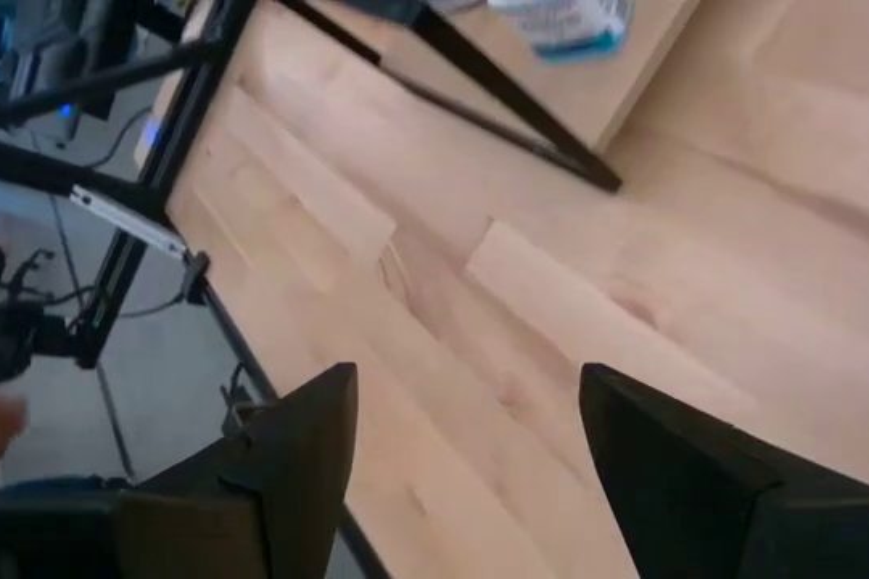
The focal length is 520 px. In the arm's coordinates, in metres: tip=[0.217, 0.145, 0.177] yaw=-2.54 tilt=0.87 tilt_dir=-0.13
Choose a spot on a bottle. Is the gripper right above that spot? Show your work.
Bottle: at (575, 29)
Spot straight below the gripper: (712, 386)
Offset right in the picture: about -0.033 m
Offset up in the picture: about 0.176 m
Picture right, in the arm's axes = (cos(yaw), sin(yaw)) = (cos(-2.54), sin(-2.54)) = (-0.824, -0.566)
Picture up, in the arm's axes = (-sin(yaw), cos(yaw)) = (0.566, -0.824)
Move = offset right * picture right + offset up * picture up = -0.033 * (-0.824, -0.566) + 0.176 * (0.566, -0.824) = (0.127, -0.126) m
New position = tip + move = (0.217, 0.145) + (0.127, -0.126) = (0.344, 0.019) m
Length of the move = sqrt(0.127^2 + (-0.126)^2) = 0.179 m
Lined up (within 0.02 m)? 0.179 >= 0.02, so no
